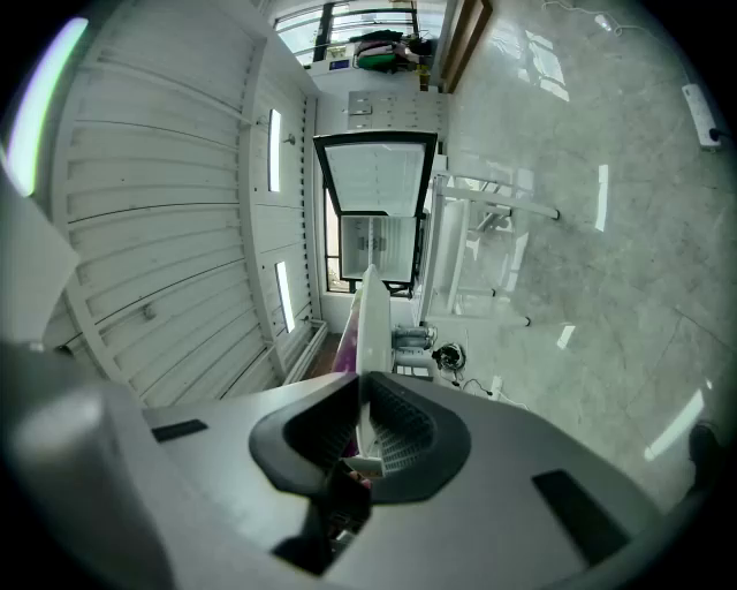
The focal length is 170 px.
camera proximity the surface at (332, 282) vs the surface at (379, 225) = surface at (379, 225)
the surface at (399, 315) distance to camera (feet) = 13
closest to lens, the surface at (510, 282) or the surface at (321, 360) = surface at (510, 282)
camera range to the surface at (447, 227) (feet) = 3
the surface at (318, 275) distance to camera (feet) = 14
